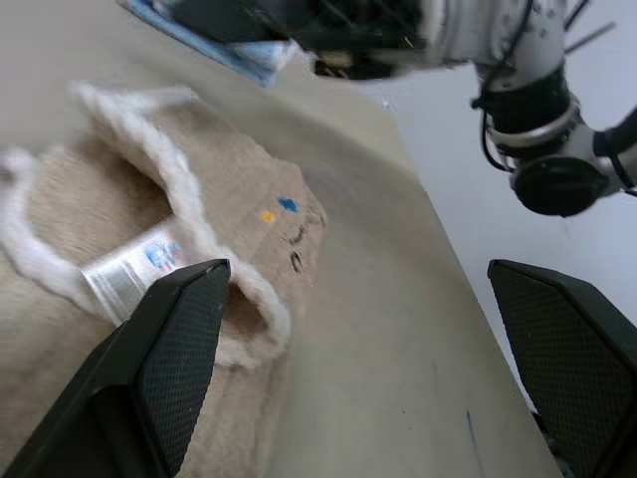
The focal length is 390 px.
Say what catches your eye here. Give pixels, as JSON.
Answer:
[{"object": "towel", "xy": [200, 199]}]

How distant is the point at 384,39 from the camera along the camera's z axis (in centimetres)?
17.0

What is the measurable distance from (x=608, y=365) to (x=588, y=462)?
0.060 ft

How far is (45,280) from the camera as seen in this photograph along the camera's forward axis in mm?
131

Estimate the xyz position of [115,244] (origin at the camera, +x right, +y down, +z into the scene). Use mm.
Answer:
(-79, 1, 150)

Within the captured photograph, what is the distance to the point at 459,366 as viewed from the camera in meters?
0.245

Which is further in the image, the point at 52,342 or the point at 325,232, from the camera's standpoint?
the point at 325,232

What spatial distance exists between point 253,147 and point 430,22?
12.4 centimetres

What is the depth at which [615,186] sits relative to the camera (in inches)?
12.75

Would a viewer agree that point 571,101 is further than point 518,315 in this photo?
Yes

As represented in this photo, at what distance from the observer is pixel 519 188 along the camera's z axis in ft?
1.153

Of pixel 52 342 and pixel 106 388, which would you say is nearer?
pixel 106 388

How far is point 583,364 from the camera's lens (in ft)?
0.220

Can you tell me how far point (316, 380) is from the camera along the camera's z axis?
7.05 inches

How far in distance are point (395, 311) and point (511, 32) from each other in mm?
194

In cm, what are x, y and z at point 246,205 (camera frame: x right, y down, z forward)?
(-4.0, -2.0, 21.5)

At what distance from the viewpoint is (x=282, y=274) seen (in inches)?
8.28

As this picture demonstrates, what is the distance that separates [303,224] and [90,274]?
0.137 m
